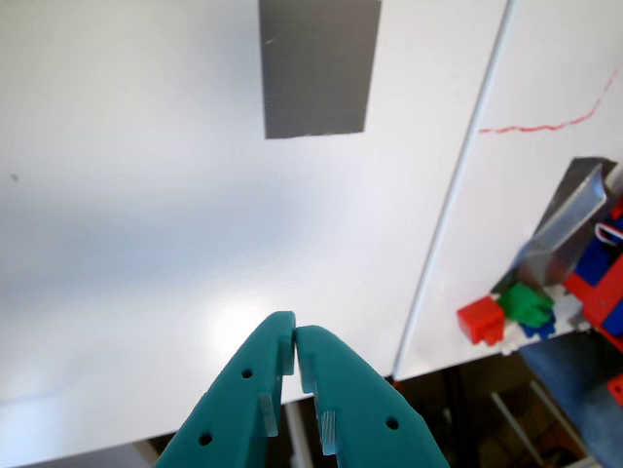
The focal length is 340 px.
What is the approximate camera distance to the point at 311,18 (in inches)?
4.83
